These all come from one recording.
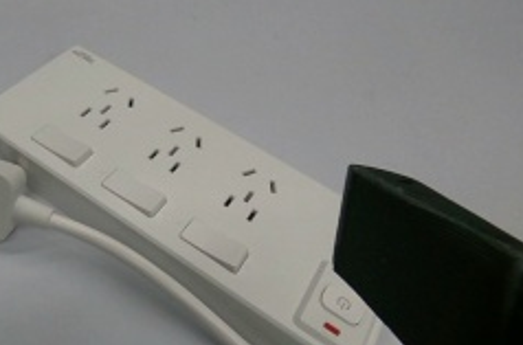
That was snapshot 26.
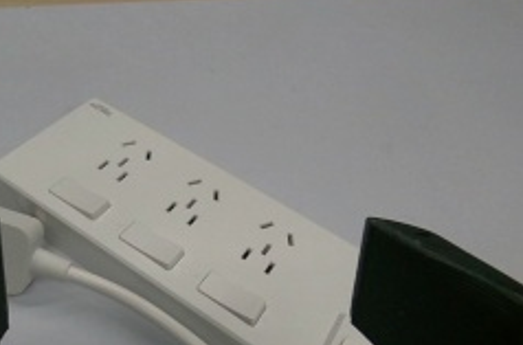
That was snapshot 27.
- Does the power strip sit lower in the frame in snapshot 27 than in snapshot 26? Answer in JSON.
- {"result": "yes"}
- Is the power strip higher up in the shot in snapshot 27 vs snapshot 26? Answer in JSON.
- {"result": "no"}
